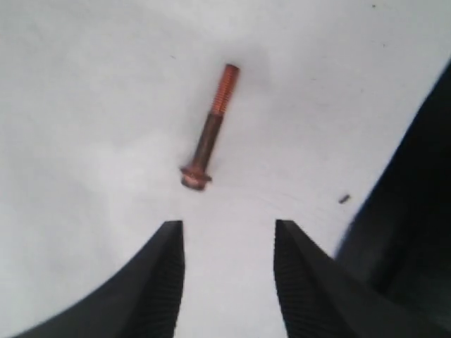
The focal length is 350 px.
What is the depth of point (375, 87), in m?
0.224
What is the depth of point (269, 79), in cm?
21.8
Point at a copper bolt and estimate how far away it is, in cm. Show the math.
Pixel: (194, 179)
Edges: (192, 188), (221, 77)
Span in pixels = √((221 − 192)² + (188 − 77)²) = 115 px
True span ≈ 7.2 cm
Distance = focal length × true span / span in pixels = 350 × 7.2 / 115 = 21.9 cm
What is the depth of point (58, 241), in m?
0.225
